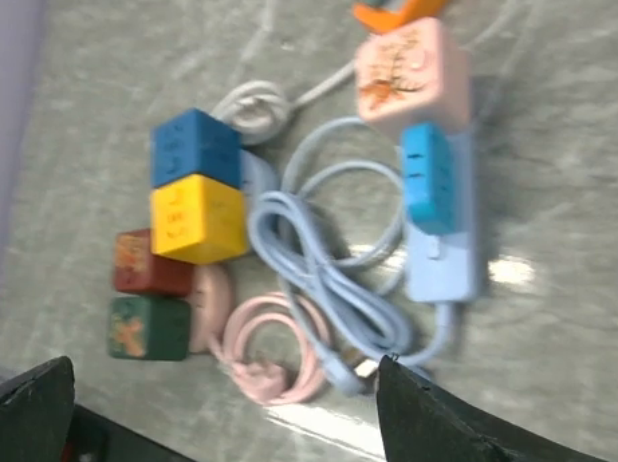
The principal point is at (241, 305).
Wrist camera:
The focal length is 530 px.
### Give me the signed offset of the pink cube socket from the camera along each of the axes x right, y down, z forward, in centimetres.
10.6, -13.9, 32.1

